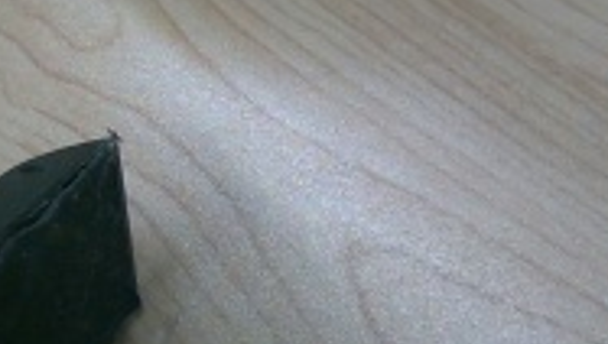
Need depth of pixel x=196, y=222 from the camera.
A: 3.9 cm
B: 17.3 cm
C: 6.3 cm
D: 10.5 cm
D: 10.5 cm

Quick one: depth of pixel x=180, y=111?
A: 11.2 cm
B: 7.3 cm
A: 11.2 cm

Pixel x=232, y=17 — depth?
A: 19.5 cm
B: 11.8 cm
B: 11.8 cm

